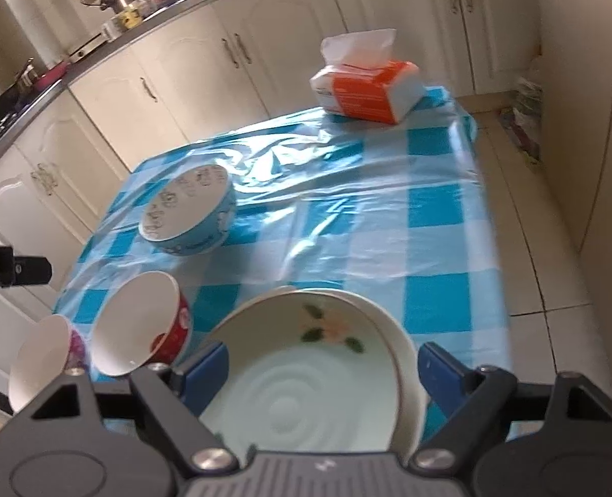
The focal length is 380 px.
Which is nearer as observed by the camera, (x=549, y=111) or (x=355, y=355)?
(x=355, y=355)

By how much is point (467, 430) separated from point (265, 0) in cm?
129.4

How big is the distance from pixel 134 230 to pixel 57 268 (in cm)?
102.9

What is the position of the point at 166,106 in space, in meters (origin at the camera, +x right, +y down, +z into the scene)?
(-0.571, -0.575, 1.388)

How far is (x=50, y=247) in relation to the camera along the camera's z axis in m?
1.223

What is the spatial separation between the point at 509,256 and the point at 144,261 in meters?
0.840

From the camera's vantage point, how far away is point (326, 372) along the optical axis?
0.239m

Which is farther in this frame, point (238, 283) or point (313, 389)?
point (238, 283)

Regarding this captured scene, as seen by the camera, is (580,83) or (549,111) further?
(549,111)

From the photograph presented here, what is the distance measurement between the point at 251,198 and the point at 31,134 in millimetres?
1285

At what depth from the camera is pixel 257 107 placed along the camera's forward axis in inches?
53.99

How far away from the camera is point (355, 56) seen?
1.468 feet

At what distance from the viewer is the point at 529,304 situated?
2.533ft

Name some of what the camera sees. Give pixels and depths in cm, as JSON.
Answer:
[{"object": "red bowl", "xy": [142, 323], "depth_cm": 35.4}, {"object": "painted flower", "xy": [334, 326], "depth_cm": 25.2}, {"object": "smaller pink-patterned bowl", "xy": [48, 362], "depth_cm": 33.8}]

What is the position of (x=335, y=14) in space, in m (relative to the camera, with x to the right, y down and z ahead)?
(0.086, -0.756, 1.052)

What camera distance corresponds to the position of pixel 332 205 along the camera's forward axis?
0.394 m

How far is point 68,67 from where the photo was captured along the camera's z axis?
1344mm

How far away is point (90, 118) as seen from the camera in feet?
4.720
